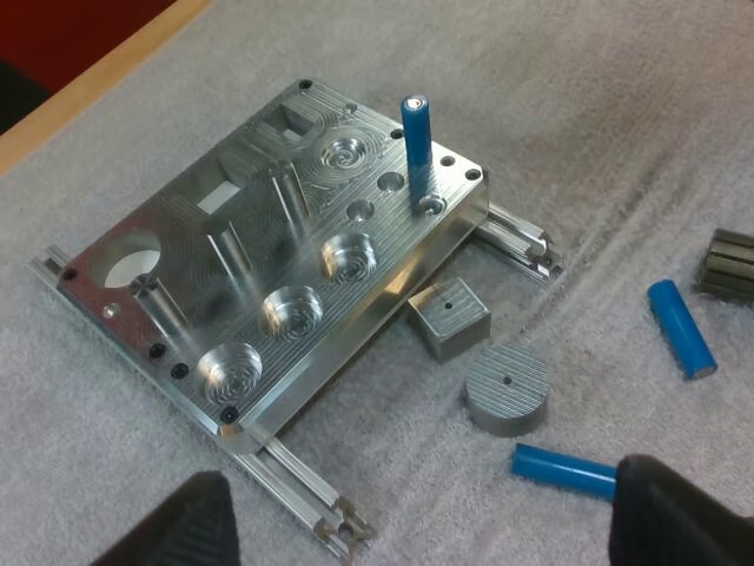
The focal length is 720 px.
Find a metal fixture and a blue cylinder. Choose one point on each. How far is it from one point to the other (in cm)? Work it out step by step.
Metal fixture: at (451, 318), depth ≈ 45.7 cm
Blue cylinder: at (692, 353), depth ≈ 43.9 cm
Difference across the image ≈ 14.5 cm
Depth difference = 45.7 − 43.9 = 1.8 cm
Total distance = √(difference across the image² + depth difference²) = √(14.5² + 1.8²) = 14.6 cm
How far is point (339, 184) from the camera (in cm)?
49.4
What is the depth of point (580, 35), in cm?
63.3
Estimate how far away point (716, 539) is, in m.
0.078
